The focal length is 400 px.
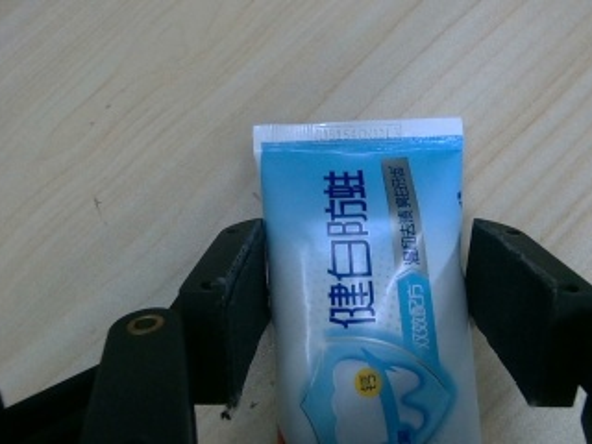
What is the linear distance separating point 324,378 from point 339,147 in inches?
2.30

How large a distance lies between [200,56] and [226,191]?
50 millimetres

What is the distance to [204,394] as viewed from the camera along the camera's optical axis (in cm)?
7.3

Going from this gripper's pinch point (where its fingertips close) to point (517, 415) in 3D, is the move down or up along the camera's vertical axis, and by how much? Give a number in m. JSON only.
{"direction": "down", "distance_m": 0.041}

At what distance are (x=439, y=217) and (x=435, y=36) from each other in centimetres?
6.8

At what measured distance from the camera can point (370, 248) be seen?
0.305 ft

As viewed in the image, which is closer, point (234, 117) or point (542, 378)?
point (542, 378)

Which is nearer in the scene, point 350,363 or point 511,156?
point 350,363

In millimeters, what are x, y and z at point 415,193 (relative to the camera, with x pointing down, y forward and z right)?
(-7, 98, 30)

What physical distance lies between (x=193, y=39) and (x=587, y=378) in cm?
14.6

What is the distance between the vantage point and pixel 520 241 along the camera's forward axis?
7.7 cm

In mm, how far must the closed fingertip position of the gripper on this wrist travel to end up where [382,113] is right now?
43

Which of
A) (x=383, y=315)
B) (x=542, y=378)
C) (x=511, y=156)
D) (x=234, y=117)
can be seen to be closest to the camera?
(x=542, y=378)

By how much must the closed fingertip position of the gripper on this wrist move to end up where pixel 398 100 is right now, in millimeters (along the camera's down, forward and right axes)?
(-45, 10, 12)

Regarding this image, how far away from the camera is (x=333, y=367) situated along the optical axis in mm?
84

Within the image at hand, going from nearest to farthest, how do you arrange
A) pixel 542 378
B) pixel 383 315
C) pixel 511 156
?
pixel 542 378, pixel 383 315, pixel 511 156

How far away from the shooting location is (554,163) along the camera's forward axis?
4.26 inches

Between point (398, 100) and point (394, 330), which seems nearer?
point (394, 330)

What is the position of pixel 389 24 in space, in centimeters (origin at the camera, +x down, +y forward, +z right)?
(-6.5, 12.9, 3.1)

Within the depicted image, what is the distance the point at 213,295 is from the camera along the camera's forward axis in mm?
68

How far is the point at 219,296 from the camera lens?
0.07 meters

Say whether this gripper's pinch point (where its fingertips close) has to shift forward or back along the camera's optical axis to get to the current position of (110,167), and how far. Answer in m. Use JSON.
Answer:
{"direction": "forward", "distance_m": 0.023}

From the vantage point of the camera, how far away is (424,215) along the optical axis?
96mm

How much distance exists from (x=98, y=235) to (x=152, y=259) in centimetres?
2.0

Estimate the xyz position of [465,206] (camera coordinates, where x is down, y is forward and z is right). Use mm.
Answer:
(-4, 110, 48)

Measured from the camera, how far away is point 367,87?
4.92 inches

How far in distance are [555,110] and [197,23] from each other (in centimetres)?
12.1
